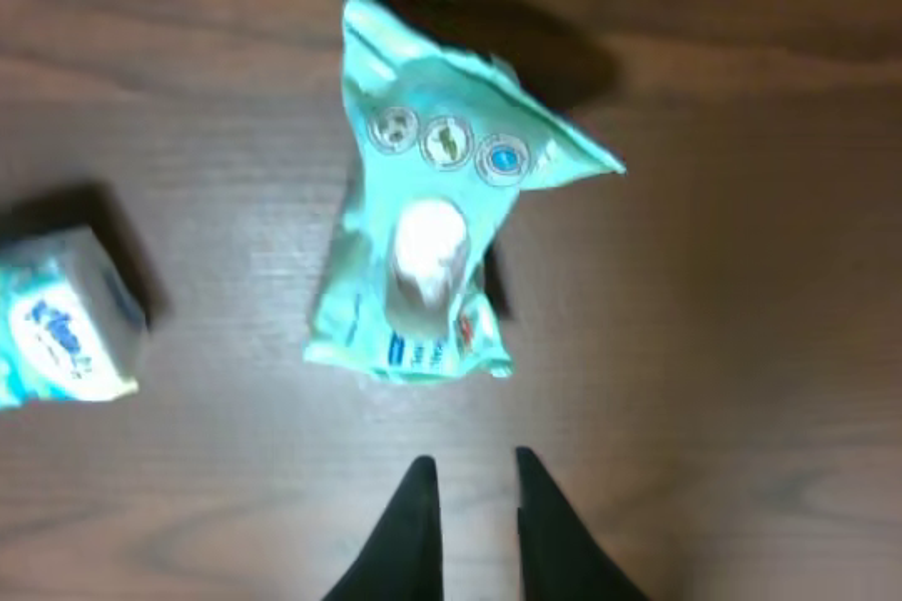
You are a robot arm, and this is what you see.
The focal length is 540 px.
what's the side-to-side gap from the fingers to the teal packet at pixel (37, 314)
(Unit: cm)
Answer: Left 12.6 cm
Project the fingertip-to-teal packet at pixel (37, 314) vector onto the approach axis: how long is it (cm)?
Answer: Around 7.0 cm
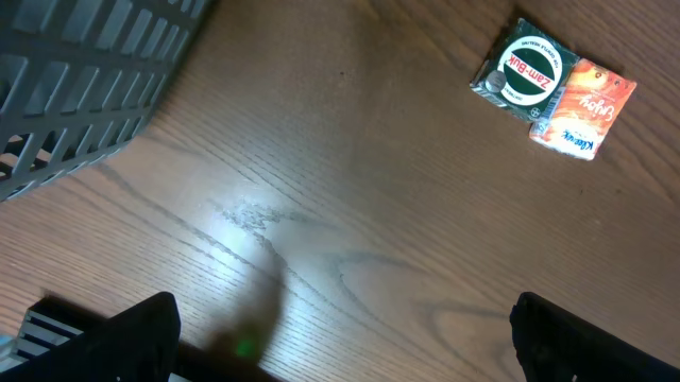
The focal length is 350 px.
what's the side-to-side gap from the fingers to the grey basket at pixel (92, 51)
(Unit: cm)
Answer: Left 11.9 cm
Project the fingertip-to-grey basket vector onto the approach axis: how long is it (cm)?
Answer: Around 10.5 cm
